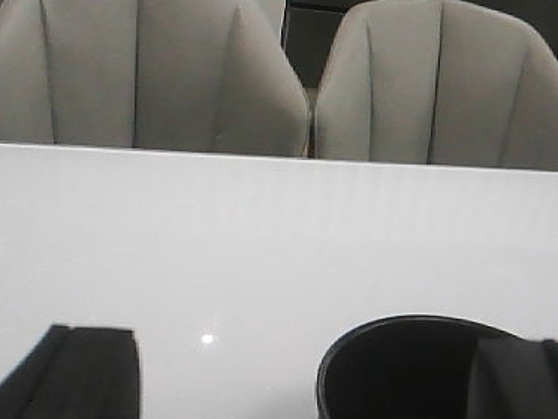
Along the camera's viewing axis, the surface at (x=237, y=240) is 71.9 cm out.
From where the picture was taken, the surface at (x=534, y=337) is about 62.4 cm away.
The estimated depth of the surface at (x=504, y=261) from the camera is 74.8 cm.
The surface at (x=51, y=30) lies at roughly 107.1 cm from the camera.
